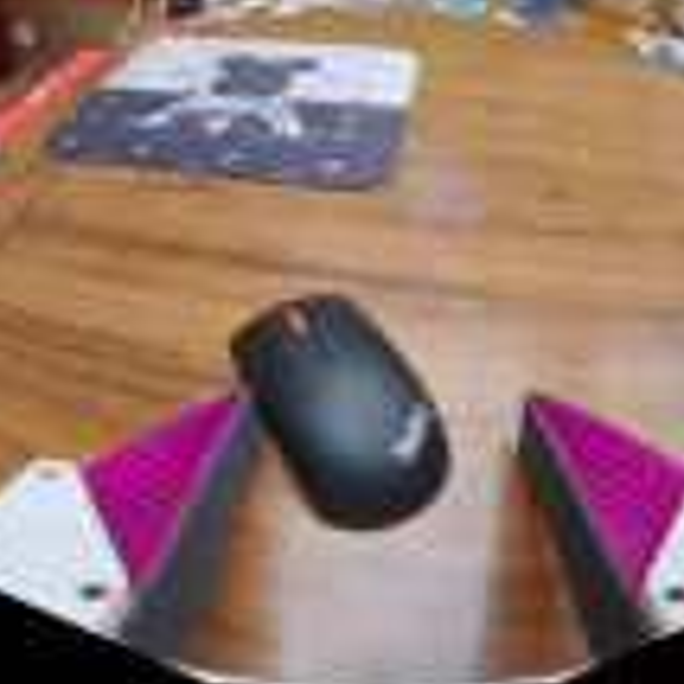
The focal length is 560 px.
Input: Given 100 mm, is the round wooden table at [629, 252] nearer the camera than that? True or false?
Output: False
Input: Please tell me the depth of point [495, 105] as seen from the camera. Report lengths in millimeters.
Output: 368 mm
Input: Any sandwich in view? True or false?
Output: False
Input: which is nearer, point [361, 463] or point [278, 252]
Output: Point [361, 463]
